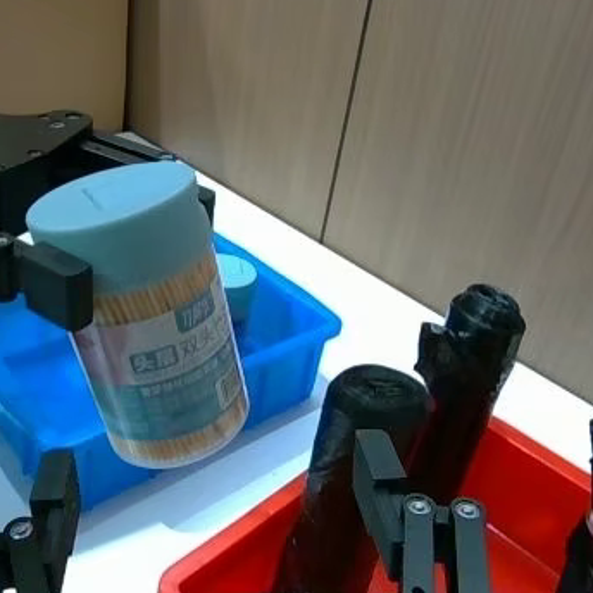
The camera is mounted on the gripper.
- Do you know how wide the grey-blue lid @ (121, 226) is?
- 1.5 inches
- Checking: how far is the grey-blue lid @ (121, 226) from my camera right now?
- 6.6 inches
